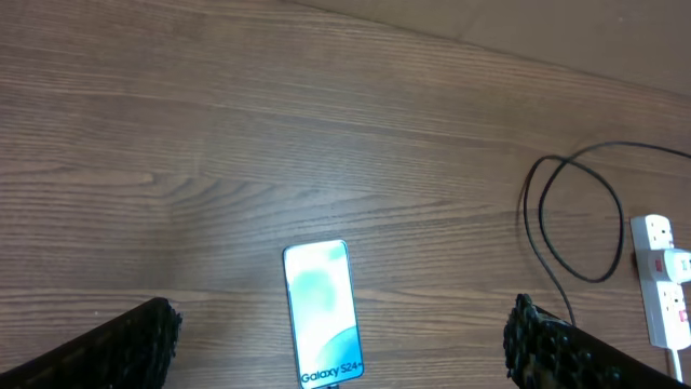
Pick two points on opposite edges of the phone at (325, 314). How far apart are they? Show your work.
Physical size ≈ 7.4 cm
Opposite edges: (291, 319), (354, 310)
Size in the image = √((354 − 291)² + (319 − 310)²) = 64 px
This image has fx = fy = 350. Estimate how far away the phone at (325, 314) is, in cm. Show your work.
Distance from the camera = focal length × physical size / size in the image = 350 × 7.4 / 64 = 40.5 cm
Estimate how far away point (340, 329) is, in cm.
40.6
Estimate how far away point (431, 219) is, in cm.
47.7
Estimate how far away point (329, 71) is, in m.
0.474
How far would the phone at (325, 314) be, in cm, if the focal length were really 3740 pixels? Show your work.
Distance from the camera = focal length × physical size / size in the image = 3740 × 7.4 / 64 = 432.4 cm
